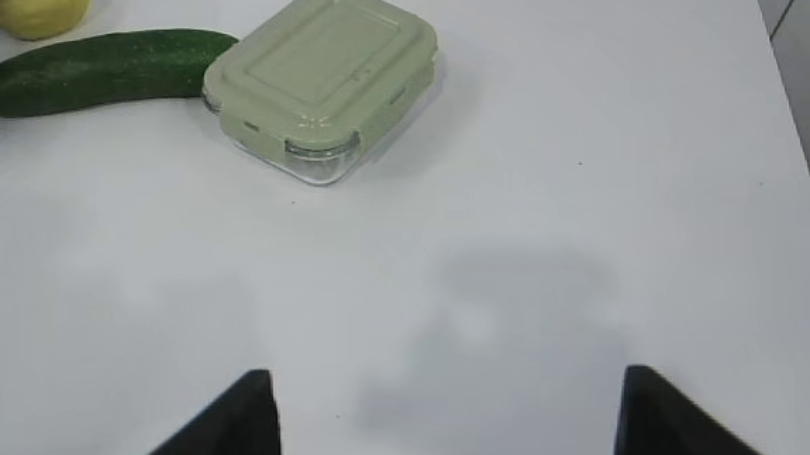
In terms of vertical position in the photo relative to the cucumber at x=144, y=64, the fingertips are further down.
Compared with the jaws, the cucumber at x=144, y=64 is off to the left.
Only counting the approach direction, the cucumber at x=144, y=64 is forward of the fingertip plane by 36.2cm.
